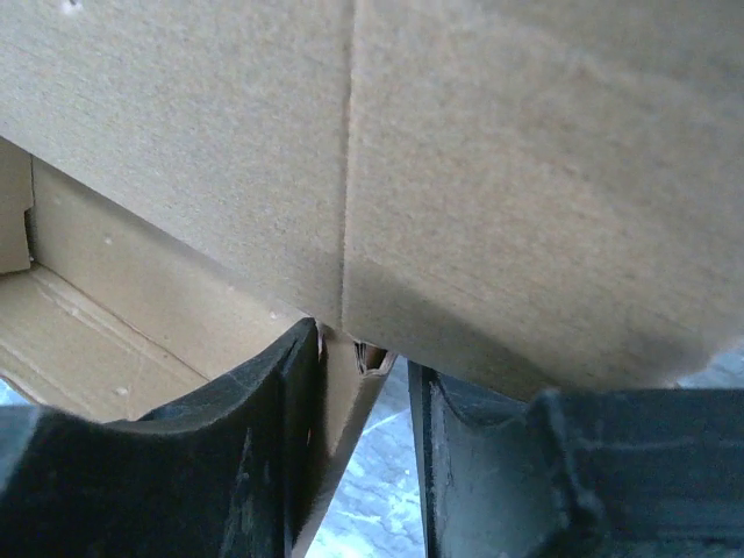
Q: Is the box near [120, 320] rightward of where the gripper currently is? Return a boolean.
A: false
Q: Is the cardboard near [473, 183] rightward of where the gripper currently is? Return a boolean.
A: true
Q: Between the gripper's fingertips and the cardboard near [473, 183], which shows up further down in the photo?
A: the gripper's fingertips
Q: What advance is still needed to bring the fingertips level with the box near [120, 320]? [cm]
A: 3.2
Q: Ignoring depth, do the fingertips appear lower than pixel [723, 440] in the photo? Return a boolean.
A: false
